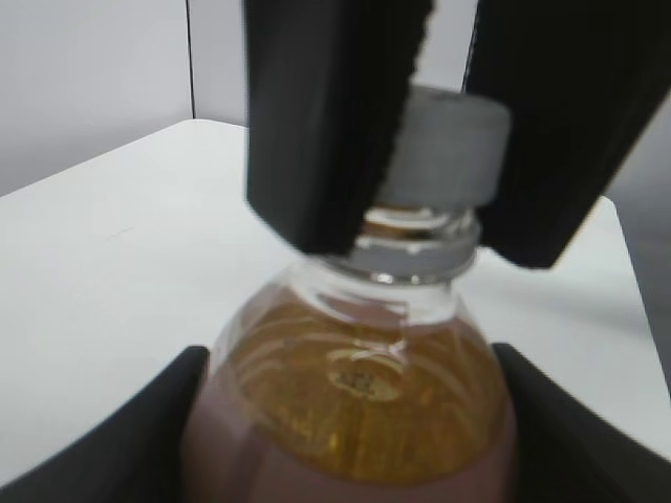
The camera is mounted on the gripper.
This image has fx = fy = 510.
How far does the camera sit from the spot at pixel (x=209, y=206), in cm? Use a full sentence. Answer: Measured from the camera, the spot at pixel (x=209, y=206) is 49.3 cm away.
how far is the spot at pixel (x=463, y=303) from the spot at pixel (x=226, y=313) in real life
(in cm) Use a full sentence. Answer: The real-world distance between the spot at pixel (x=226, y=313) and the spot at pixel (x=463, y=303) is approximately 16.4 cm.
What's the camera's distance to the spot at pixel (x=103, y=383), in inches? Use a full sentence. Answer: The range from the camera to the spot at pixel (x=103, y=383) is 11.5 in.
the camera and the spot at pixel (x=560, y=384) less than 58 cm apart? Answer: Yep
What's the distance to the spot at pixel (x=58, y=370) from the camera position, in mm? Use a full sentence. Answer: Relative to the camera, the spot at pixel (x=58, y=370) sits at a depth of 298 mm.
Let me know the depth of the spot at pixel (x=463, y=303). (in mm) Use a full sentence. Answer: The camera is separated from the spot at pixel (x=463, y=303) by 358 mm.
